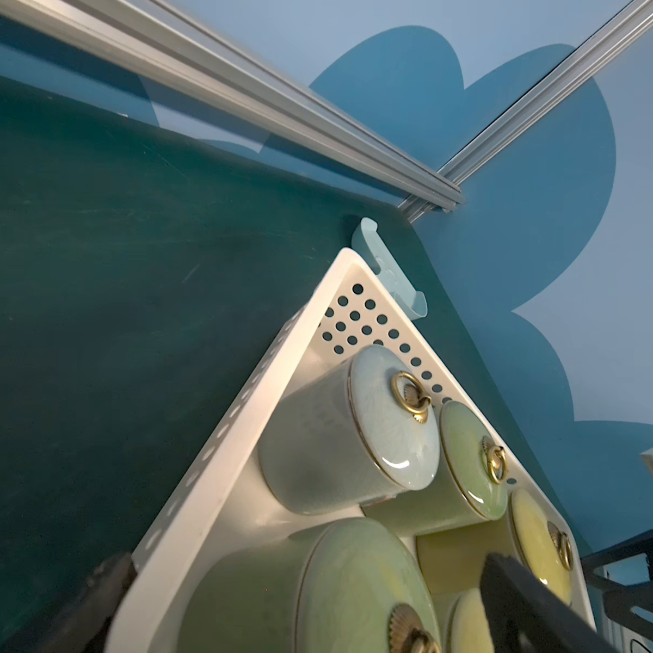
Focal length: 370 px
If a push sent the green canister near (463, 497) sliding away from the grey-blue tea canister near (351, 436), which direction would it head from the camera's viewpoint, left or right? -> Right
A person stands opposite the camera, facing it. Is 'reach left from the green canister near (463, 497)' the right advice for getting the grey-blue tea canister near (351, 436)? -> No
